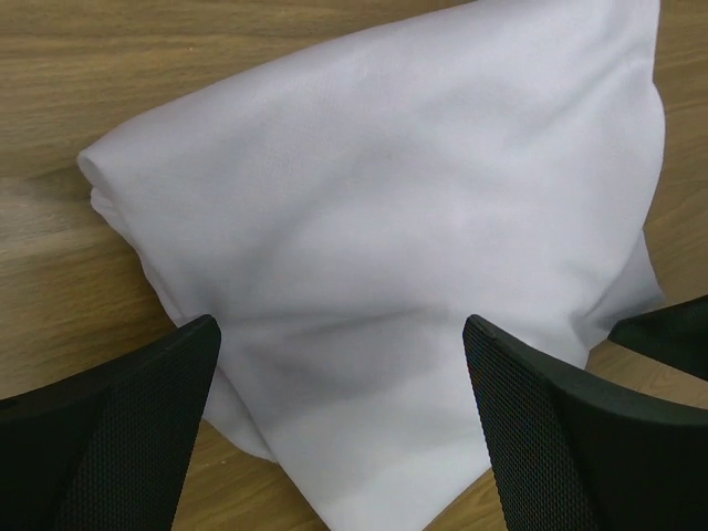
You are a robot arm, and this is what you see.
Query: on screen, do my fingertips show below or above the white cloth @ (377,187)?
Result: Below
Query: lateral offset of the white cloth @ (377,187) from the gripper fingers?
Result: Right 1.3 cm
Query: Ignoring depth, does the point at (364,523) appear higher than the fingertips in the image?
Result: Nope
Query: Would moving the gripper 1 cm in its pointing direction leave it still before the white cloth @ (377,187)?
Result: Yep
